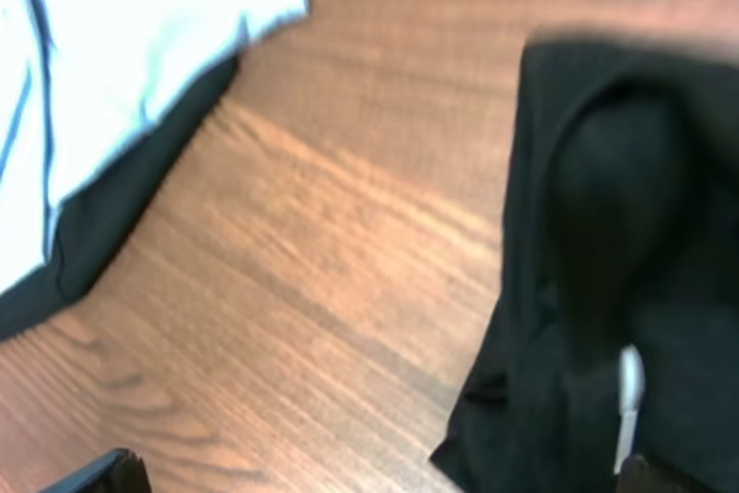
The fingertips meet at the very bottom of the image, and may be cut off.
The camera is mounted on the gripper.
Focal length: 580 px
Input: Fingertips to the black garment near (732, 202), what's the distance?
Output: approximately 0.195 m
